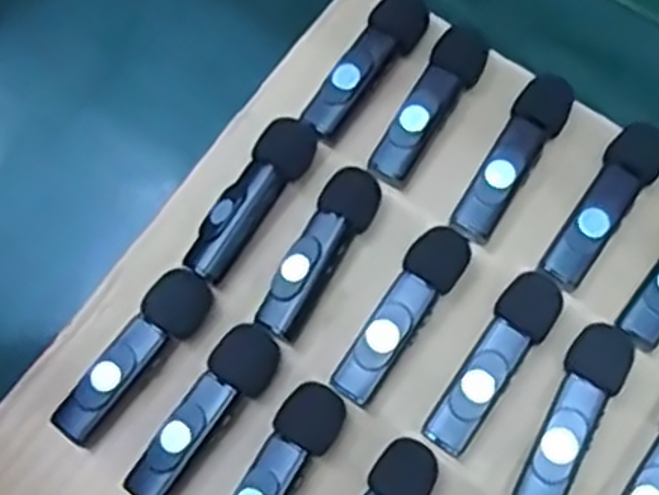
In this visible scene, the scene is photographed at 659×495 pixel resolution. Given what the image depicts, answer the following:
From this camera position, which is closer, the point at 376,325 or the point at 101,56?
the point at 376,325

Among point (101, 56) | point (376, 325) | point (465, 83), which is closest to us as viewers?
point (376, 325)

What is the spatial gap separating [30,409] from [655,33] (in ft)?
0.91

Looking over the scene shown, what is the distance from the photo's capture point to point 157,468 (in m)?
0.29

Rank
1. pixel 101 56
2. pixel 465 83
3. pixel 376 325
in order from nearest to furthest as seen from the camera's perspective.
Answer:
pixel 376 325
pixel 465 83
pixel 101 56

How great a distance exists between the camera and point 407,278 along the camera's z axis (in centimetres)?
30.6

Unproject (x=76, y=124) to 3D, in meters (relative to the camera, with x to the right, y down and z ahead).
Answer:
(-0.108, -0.053, 0.396)

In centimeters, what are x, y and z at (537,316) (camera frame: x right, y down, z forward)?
(6.9, 2.3, 30.0)

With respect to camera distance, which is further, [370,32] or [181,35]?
[181,35]

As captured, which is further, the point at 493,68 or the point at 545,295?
the point at 493,68

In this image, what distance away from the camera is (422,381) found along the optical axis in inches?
12.16

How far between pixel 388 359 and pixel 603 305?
7.7 centimetres

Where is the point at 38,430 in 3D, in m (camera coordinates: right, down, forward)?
(-0.097, 0.061, 0.310)

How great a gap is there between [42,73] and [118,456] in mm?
176

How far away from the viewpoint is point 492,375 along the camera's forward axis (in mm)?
288

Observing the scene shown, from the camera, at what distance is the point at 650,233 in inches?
12.29

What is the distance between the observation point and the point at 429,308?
0.30m

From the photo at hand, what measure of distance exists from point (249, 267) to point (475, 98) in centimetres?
10.3

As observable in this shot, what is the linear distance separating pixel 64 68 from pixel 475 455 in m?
0.24

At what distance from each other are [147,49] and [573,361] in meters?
0.23

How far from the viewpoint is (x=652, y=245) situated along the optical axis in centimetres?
31.1

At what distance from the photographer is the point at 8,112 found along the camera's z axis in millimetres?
391

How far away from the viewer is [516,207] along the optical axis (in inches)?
12.73
